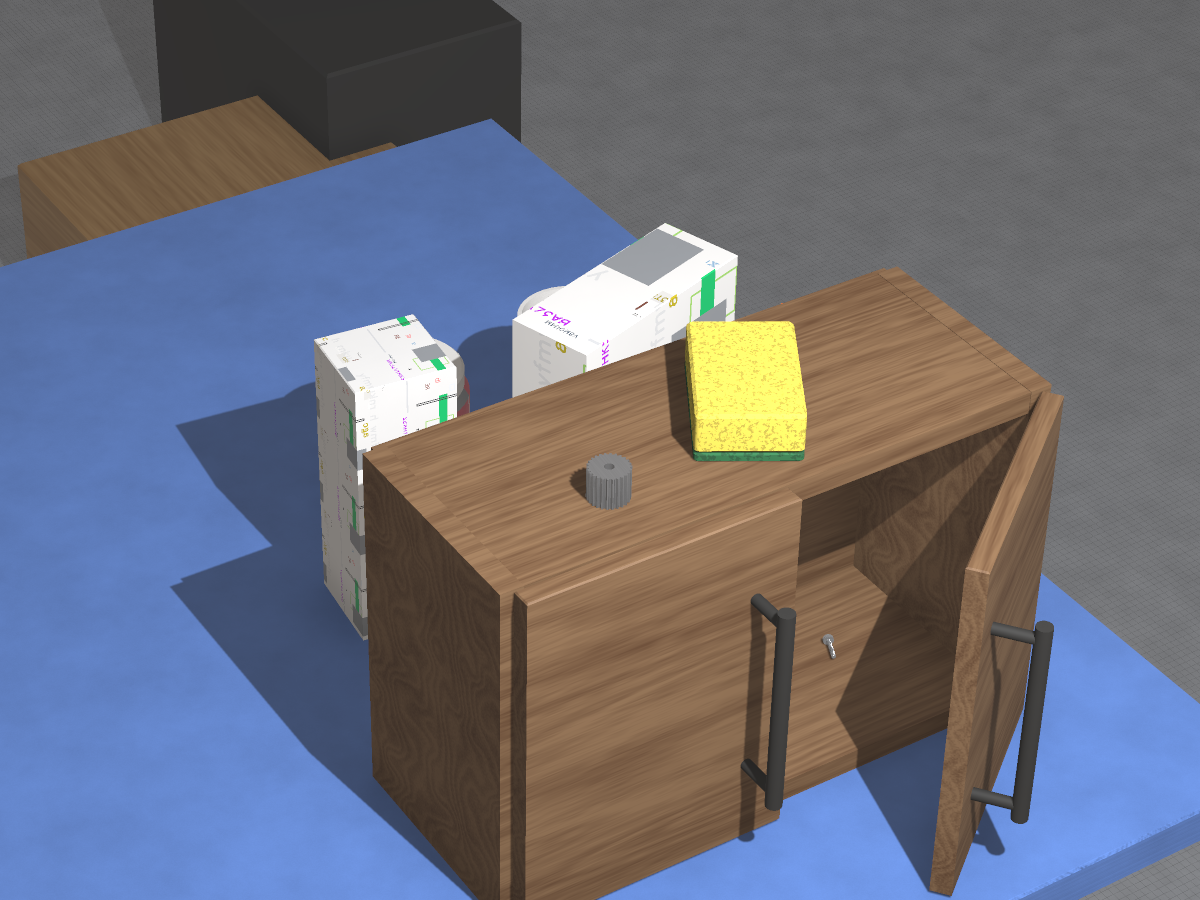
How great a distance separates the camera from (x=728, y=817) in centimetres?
189.7

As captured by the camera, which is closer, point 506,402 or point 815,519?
point 506,402

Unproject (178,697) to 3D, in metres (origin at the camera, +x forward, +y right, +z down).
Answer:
(2.013, -0.274, 0.161)

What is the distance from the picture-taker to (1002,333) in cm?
389.9

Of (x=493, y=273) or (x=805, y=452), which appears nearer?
(x=805, y=452)

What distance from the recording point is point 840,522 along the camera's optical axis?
208.2cm

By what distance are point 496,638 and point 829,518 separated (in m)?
0.41

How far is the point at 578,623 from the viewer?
1729 millimetres

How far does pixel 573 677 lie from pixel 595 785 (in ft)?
0.30

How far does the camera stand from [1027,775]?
1832 millimetres

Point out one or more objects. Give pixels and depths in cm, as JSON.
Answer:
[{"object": "gear", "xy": [608, 481], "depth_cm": 175.6}]

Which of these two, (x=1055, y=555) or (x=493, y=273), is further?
(x=1055, y=555)

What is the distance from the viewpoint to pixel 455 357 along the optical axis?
2.13m

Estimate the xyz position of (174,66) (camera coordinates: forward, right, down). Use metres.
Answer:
(4.089, -0.562, -0.507)

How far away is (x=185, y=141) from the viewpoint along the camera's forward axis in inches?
149.20

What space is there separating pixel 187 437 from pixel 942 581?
577 mm

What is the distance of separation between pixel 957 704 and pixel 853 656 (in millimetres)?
250

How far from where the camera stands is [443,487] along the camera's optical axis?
178.3 cm
